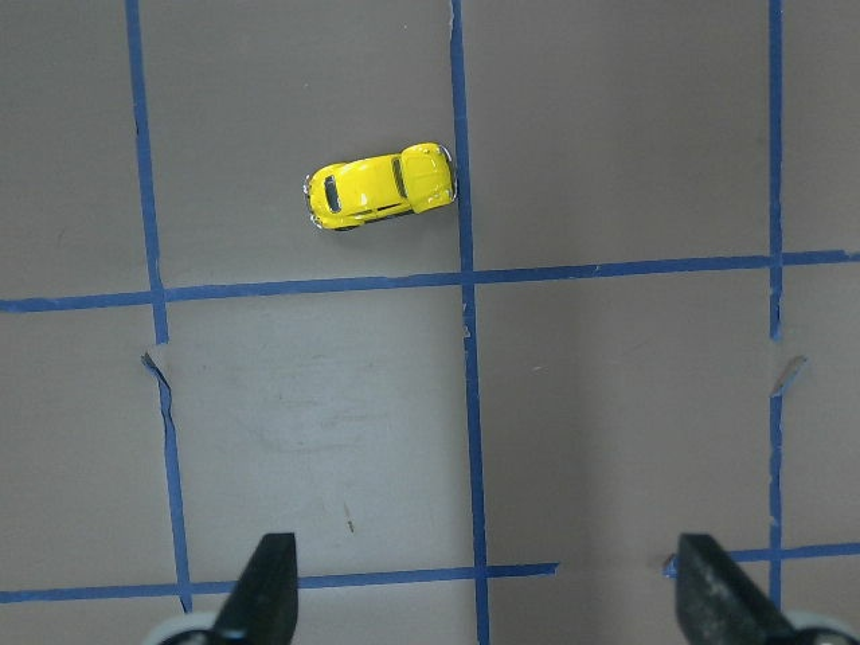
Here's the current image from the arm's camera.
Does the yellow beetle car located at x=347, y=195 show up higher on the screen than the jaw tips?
yes

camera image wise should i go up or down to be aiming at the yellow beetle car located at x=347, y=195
up

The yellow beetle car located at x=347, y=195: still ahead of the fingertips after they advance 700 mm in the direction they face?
no

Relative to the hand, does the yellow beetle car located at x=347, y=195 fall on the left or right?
left

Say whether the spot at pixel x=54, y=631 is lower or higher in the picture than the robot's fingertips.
lower

